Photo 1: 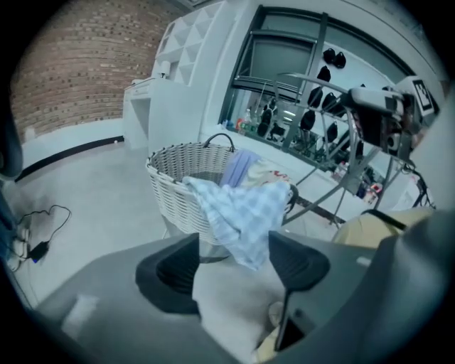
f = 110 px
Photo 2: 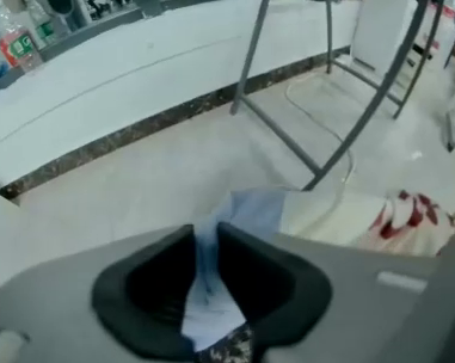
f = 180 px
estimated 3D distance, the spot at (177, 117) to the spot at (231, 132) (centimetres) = 23.3
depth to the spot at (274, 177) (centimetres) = 60.3
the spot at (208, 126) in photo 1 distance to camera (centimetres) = 123.2
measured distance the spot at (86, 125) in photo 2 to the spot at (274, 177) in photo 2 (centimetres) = 69.7
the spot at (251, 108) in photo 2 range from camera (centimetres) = 61.2
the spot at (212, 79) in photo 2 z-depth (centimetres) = 62.3
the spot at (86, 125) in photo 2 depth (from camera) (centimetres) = 52.3
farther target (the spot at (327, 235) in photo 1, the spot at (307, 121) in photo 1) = spot at (307, 121) in photo 1
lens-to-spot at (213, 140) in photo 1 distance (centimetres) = 120.4
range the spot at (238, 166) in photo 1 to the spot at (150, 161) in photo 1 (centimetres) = 33.5
